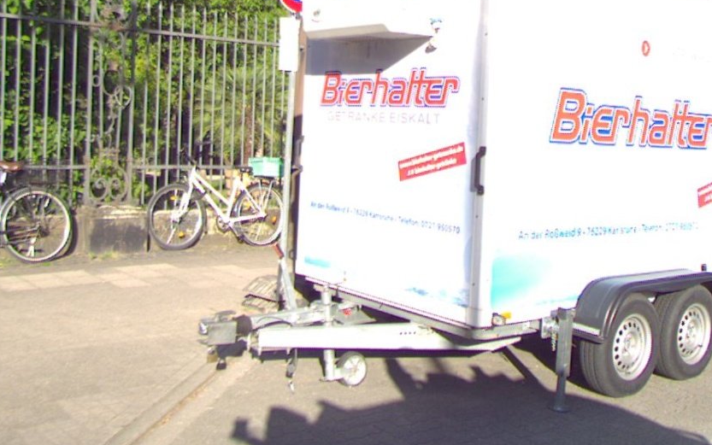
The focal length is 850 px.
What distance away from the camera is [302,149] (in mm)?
5929

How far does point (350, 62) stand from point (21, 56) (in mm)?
5915

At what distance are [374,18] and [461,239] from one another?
130 cm

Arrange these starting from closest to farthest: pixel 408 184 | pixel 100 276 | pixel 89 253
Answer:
pixel 408 184, pixel 100 276, pixel 89 253

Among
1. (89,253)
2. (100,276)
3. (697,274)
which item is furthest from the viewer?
(89,253)

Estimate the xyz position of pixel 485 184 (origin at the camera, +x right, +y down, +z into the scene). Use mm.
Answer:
(704, -200, 4593)

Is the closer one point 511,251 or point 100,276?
point 511,251

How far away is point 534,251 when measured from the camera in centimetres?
487

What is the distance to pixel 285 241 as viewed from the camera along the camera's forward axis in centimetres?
490

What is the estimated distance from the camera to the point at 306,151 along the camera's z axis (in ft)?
19.4

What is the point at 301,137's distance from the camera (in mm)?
5941

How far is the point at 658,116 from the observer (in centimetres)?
553

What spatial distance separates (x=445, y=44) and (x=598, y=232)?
4.86 ft

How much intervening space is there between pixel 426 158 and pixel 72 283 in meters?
3.72

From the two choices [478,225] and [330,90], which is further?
[330,90]

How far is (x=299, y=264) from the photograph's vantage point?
6027 millimetres

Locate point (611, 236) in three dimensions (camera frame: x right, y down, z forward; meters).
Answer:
(1.58, 0.07, 5.31)

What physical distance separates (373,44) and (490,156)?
48.1 inches

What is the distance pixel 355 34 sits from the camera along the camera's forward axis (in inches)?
211

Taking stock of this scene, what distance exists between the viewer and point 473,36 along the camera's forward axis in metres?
4.65

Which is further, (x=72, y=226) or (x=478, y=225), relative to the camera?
(x=72, y=226)

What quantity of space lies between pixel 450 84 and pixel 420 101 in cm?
26

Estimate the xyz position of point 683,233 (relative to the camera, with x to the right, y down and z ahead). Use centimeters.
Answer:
(223, 6, 583)
